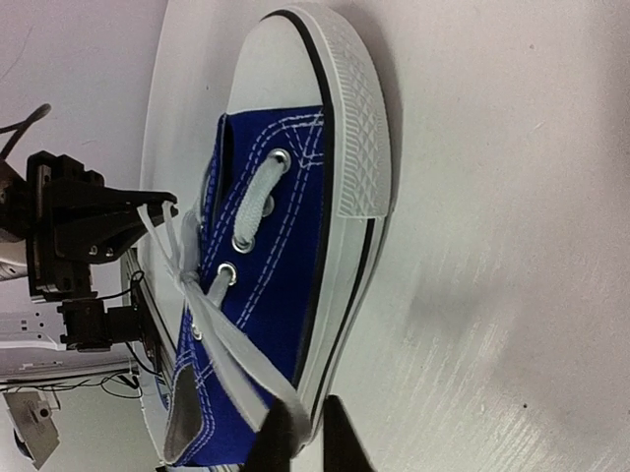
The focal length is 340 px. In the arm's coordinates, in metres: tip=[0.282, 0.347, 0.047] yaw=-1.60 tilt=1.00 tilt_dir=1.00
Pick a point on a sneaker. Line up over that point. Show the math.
Sneaker: at (272, 263)
Spot straight below the gripper: (412, 364)
Gap right in the picture ≈ -0.035 m
Gap up in the picture ≈ 0.041 m
Picture right, in the arm's axes = (cos(yaw), sin(yaw)) = (cos(-1.60), sin(-1.60)) = (-0.029, -1.000)
Picture up, in the arm's axes = (-sin(yaw), cos(yaw)) = (1.000, -0.029)
Move = gap right × picture right + gap up × picture up = -0.035 × (-0.029, -1.000) + 0.041 × (1.000, -0.029) = (0.042, 0.034) m
Target = tip + move = (0.282, 0.347) + (0.042, 0.034) = (0.324, 0.381) m
Distance to move = √(0.042² + 0.034²) = 0.054 m
Lined up to begin with (within 0.02 m)? 0.054 ≥ 0.02, so no
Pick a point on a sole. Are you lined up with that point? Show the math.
Sole: at (340, 56)
Spot straight below the gripper: (412, 364)
Gap right in the picture ≈ -0.008 m
Gap up in the picture ≈ 0.116 m
Picture right, in the arm's axes = (cos(yaw), sin(yaw)) = (cos(-1.60), sin(-1.60)) = (-0.029, -1.000)
Picture up, in the arm's axes = (-sin(yaw), cos(yaw)) = (1.000, -0.029)
Move = gap right × picture right + gap up × picture up = -0.008 × (-0.029, -1.000) + 0.116 × (1.000, -0.029) = (0.116, 0.005) m
Target = tip + move = (0.282, 0.347) + (0.116, 0.005) = (0.398, 0.352) m
Distance to move = √(0.116² + 0.005²) = 0.116 m
Lined up (within 0.02 m)? 0.116 ≥ 0.02, so no
